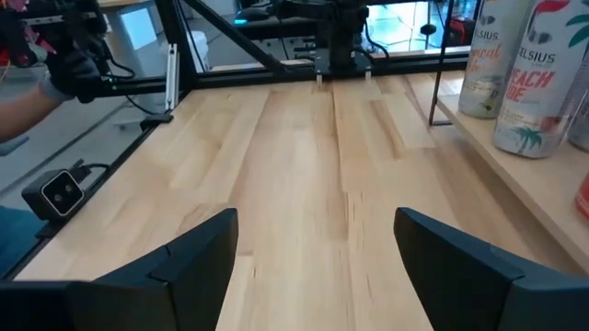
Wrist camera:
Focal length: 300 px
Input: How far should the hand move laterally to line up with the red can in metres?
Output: 0.213 m right.
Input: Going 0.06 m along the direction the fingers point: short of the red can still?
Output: Yes.
